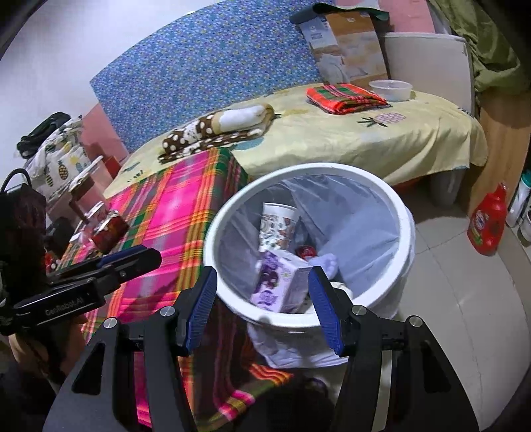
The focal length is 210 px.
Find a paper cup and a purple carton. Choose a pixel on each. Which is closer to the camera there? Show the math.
Paper cup: pixel (279, 218), depth ~ 31.0 cm
Purple carton: pixel (281, 290), depth ~ 21.0 cm
Compare the depths: 21.0 < 31.0
Answer: purple carton
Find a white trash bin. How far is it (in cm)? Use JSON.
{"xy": [288, 339], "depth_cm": 18.8}
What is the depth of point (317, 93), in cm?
77.1
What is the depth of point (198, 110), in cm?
127.9
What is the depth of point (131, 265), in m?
0.139
